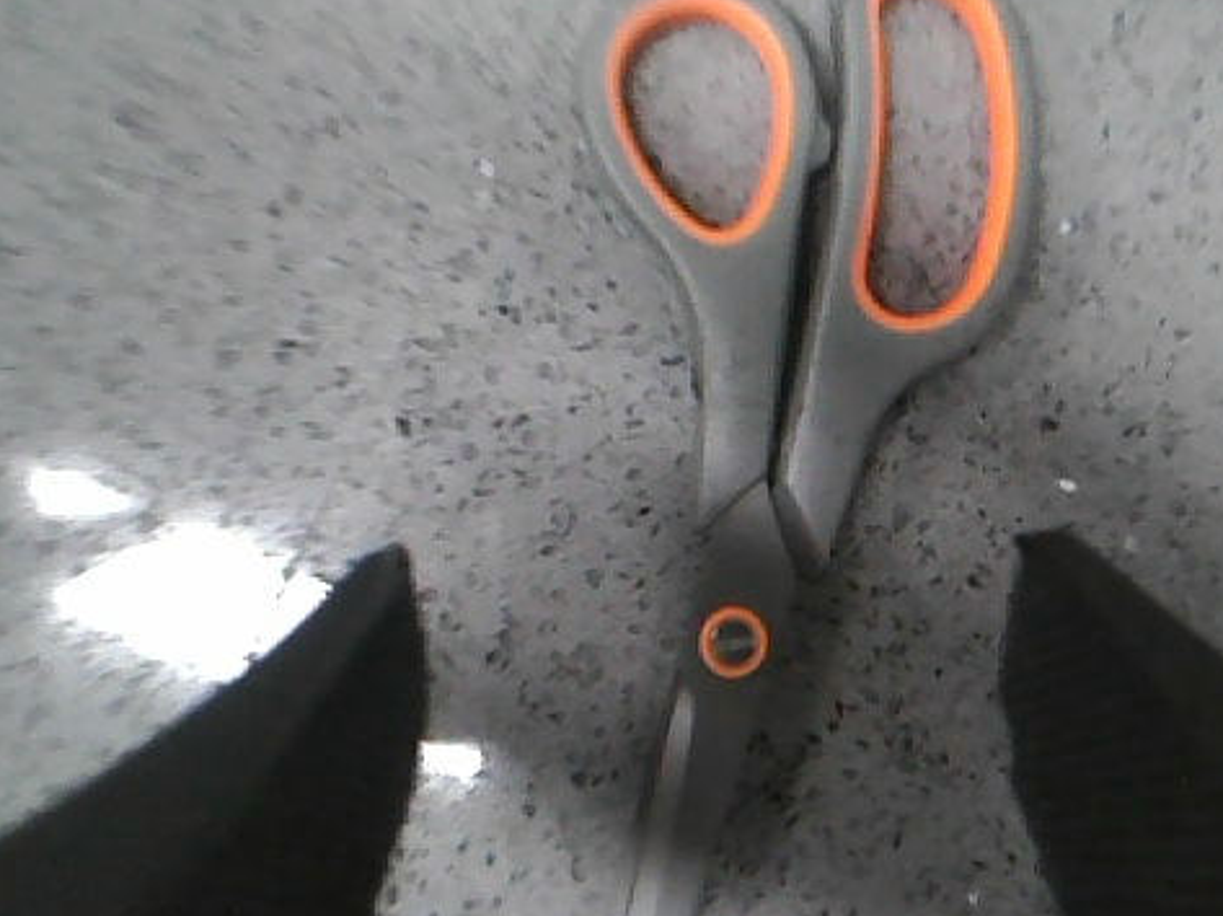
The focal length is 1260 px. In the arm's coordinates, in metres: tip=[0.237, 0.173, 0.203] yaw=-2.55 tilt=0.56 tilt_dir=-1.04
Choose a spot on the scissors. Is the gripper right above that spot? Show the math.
Scissors: pixel (802, 379)
Where the gripper would land: (715, 603)
Offset right in the image ≈ 0.015 m
Offset up in the image ≈ 0.035 m
Image right, in the arm's axes = (cos(yaw), sin(yaw)) = (cos(-2.55), sin(-2.55)) = (-0.830, -0.558)
Image up, in the arm's axes = (-sin(yaw), cos(yaw)) = (0.558, -0.830)
Move = offset right × image right + offset up × image up = 0.015 × (-0.830, -0.558) + 0.035 × (0.558, -0.830) = (0.007, -0.037) m
Goal = tip + move = (0.237, 0.173) + (0.007, -0.037) = (0.244, 0.136) m
Length of the move = √(0.007² + (-0.037)²) = 0.038 m
Lined up (within 0.02 m)? 0.038 ≥ 0.02, so no
